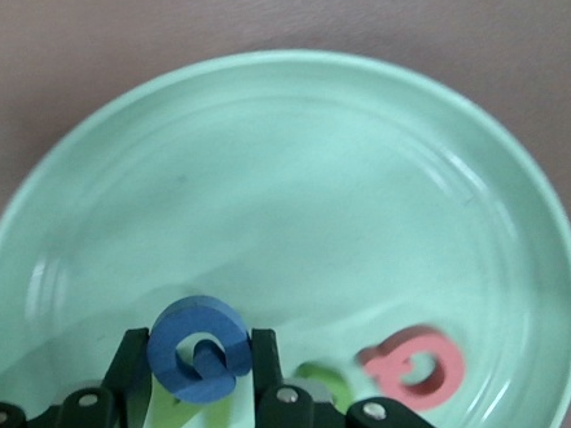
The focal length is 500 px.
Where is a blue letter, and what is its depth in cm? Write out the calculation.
Location: (197, 351)
Edges: (162, 386), (236, 313)
Span in the image = sqrt((236 - 162)^2 + (386 - 313)^2) = 104 px
True span ≈ 3.1 cm
Depth = focal length * true span / span in the image = 500 * 3.1 / 104 = 14.9 cm
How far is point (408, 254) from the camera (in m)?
0.179
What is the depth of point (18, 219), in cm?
14.9
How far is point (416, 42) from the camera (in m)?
0.166
